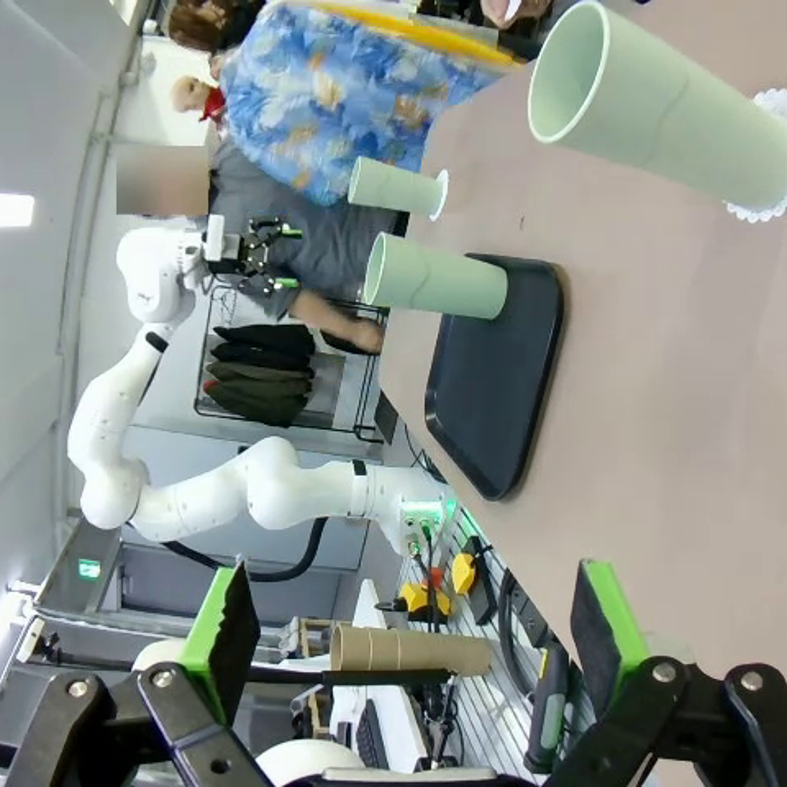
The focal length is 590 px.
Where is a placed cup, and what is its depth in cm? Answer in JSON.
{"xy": [407, 274], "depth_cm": 64.8}
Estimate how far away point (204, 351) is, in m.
4.36
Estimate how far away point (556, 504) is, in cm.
52.8
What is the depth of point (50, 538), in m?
4.07
